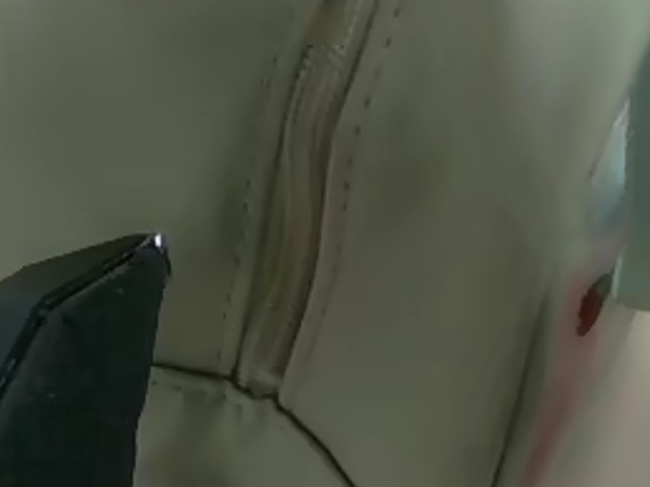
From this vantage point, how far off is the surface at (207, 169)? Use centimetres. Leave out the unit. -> 11.9
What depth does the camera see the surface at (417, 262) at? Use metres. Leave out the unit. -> 0.110
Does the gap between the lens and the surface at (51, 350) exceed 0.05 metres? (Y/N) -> Y
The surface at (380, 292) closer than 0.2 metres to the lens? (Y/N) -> Y
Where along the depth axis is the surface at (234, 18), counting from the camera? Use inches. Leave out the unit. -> 4.4
